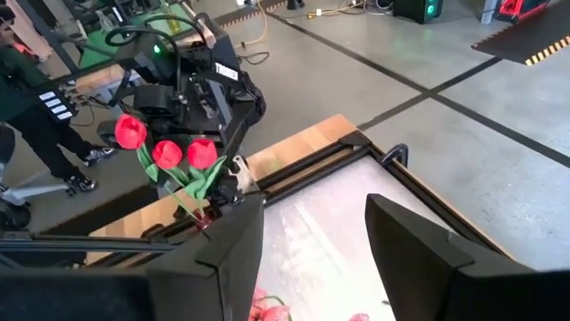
Checking: how far is pixel (x=421, y=129) from my camera right now?
Answer:
Approximately 1.9 m.
Estimate how far from the lens pixel (x=129, y=239) is.
Answer:
It's 0.6 m away.
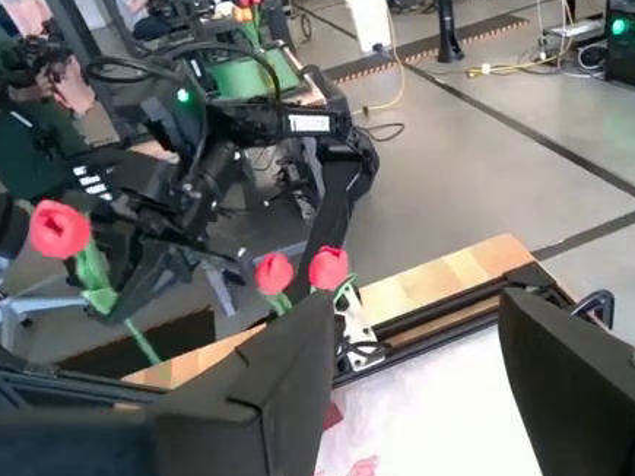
Checking: how far is pixel (x=0, y=105) from my camera right now?
Answer:
Approximately 1.7 m.
Estimate how far from the lens pixel (x=495, y=133) is.
Answer:
It's 2.9 m away.
